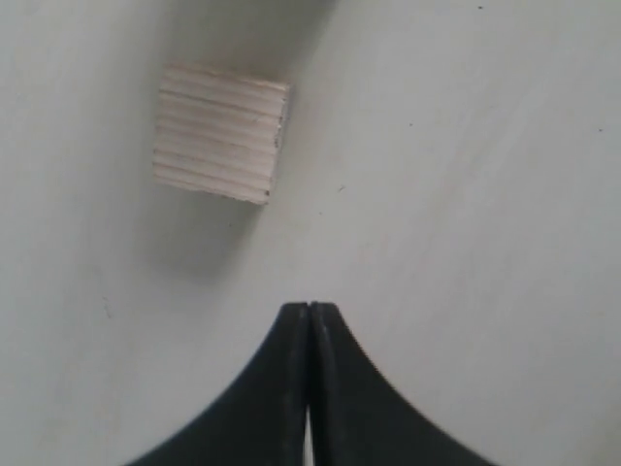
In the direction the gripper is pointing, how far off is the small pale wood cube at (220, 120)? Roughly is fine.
9 cm
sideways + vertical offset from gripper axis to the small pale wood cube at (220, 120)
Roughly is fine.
Left 4 cm and up 4 cm
